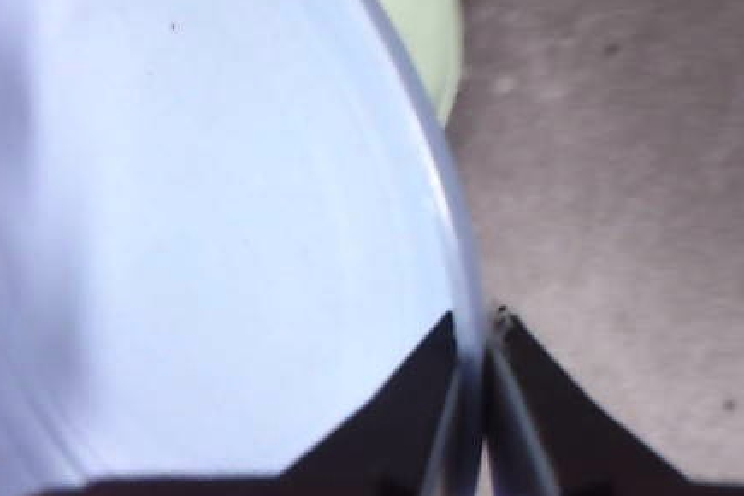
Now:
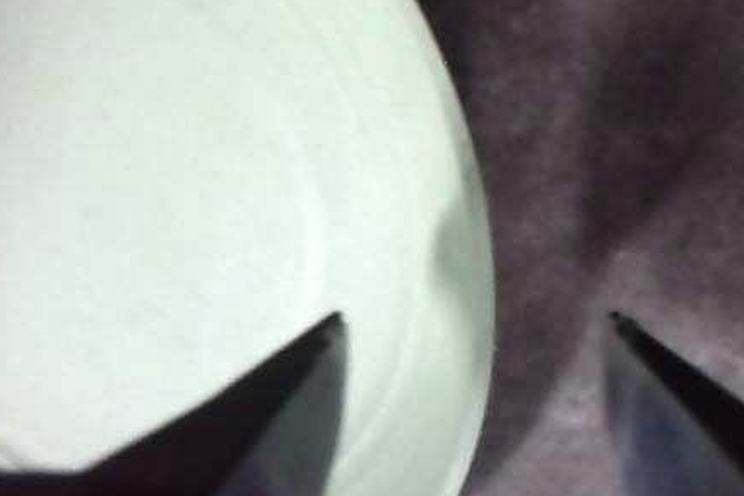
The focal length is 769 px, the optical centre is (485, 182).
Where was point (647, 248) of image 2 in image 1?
[520, 10]
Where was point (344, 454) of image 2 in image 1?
[416, 138]
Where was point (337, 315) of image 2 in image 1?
on the gripper
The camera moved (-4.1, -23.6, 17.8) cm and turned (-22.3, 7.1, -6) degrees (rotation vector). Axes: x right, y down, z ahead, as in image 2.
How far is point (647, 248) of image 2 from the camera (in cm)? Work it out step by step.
In image 1: (520, 10)
Lens distortion: small
Corrected for the turn = (520, 10) rotated by (22.3, -7.1, 6) degrees = (460, -354)
Shift in y = -354 − 248 = -602 px
Pixels from centre = -354 − 182 = -536 px
Depth = (focal length × move down − pixels from centre × move ahead) ÷ shift = (769 × (-23.6) − (-536) × 17.8) ÷ (-602) = (-18148.4 − (-9540.8)) ÷ (-602) = -8607.6 ÷ (-602) = 14.3 cm
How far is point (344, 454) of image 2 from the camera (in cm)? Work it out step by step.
In image 1: (416, 138)
Lens distortion: small
Corrected for the turn = (416, 138) rotated by (22.3, -7.1, 6) degrees = (327, -204)
Shift in y = -204 − 454 = -658 px
Pixels from centre = -204 − 182 = -386 px
Depth = (focal length × move down − pixels from centre × move ahead) ÷ shift = (769 × (-23.6) − (-386) × 17.8) ÷ (-658) = (-18148.4 − (-6870.8)) ÷ (-658) = -11277.6 ÷ (-658) = 17.1 cm
